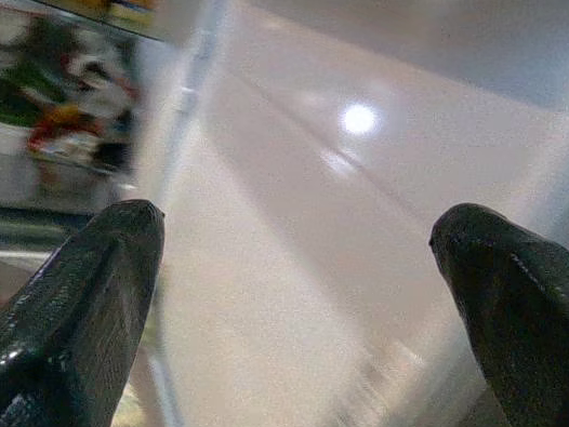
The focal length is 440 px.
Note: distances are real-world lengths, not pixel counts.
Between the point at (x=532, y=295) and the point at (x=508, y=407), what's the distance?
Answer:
0.022 m.
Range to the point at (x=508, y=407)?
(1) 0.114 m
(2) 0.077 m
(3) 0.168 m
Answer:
(2)
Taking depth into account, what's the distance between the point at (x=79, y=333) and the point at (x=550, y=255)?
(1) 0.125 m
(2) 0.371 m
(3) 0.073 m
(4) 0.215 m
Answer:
(3)
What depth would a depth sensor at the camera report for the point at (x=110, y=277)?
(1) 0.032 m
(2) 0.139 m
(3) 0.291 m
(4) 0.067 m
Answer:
(4)
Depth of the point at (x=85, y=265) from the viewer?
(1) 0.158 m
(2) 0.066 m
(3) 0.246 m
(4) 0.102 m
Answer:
(2)
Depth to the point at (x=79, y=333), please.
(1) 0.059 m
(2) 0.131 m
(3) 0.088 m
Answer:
(1)
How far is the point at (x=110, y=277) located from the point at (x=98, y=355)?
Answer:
0.012 m.
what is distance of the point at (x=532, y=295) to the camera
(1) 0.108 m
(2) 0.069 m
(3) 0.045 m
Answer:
(2)
